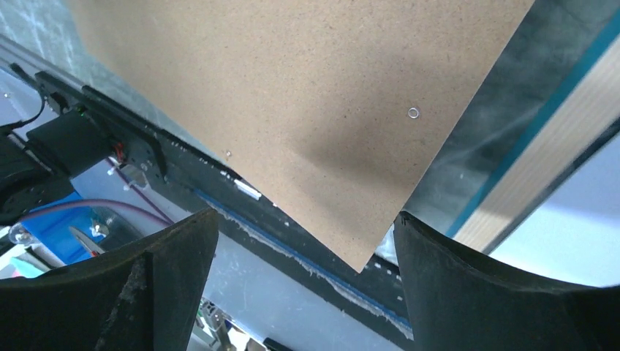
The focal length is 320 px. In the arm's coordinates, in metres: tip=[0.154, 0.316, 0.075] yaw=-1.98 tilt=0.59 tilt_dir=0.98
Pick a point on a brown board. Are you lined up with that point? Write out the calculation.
Brown board: at (291, 80)
Going straight down, the gripper lands at: (345, 166)
Error right in the picture: about -0.038 m
Error up in the picture: about 0.038 m
Picture right, in the arm's axes = (cos(yaw), sin(yaw)) = (cos(-1.98), sin(-1.98)) = (-0.398, -0.917)
Picture up, in the arm's axes = (-sin(yaw), cos(yaw)) = (0.917, -0.398)
Move = error right * picture right + error up * picture up = -0.038 * (-0.398, -0.917) + 0.038 * (0.917, -0.398) = (0.050, 0.020) m
Goal = tip + move = (0.154, 0.316) + (0.050, 0.020) = (0.204, 0.336) m
Distance to move = sqrt(0.050^2 + 0.020^2) = 0.054 m
Lined up (within 0.02 m)? 0.054 >= 0.02, so no
